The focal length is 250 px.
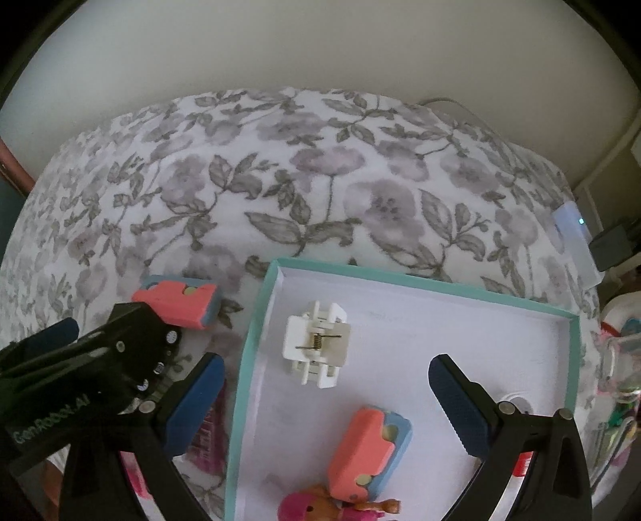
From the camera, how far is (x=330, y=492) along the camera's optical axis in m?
0.104

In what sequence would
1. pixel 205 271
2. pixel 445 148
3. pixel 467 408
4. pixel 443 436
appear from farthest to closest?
pixel 445 148 > pixel 205 271 > pixel 443 436 > pixel 467 408

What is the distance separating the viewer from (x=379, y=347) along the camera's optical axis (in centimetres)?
16.2

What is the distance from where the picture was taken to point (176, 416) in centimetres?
5.8

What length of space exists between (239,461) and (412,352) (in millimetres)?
153

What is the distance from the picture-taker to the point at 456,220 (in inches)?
8.10

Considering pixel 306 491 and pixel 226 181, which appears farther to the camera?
pixel 226 181

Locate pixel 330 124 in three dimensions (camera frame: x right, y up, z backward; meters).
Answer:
(0.011, 0.161, -0.258)

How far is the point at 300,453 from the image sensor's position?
133mm

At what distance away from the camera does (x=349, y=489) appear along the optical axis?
0.341ft

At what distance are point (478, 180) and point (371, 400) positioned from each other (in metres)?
0.252

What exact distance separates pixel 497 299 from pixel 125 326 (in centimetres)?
26.3

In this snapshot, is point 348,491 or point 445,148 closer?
point 348,491

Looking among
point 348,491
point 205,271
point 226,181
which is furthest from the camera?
point 226,181

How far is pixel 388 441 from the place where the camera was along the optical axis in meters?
0.118

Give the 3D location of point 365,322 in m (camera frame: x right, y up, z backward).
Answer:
(0.032, -0.043, -0.169)

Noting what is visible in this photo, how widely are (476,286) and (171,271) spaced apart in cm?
26.6

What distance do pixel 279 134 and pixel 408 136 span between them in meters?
0.149

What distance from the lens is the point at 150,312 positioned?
0.451 feet

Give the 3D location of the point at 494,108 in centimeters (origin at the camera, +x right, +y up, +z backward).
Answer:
(27.2, 25.1, -26.5)

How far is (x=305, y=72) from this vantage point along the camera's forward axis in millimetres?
300

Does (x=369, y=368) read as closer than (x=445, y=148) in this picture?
Yes

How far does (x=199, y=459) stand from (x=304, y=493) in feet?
0.270
